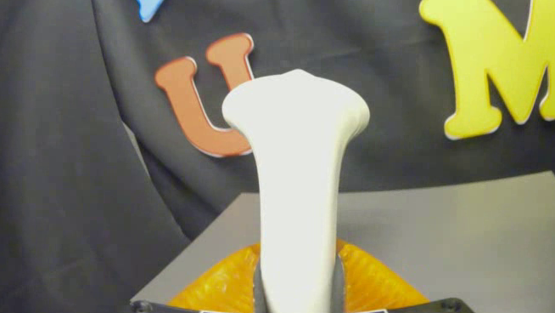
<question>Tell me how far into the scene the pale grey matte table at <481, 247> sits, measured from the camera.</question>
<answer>20.8 cm.</answer>
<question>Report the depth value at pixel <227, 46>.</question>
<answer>54.2 cm.</answer>
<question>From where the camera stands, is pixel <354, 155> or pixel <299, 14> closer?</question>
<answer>Pixel <299, 14>.</answer>
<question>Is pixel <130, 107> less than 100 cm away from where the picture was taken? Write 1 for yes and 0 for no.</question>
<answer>1</answer>
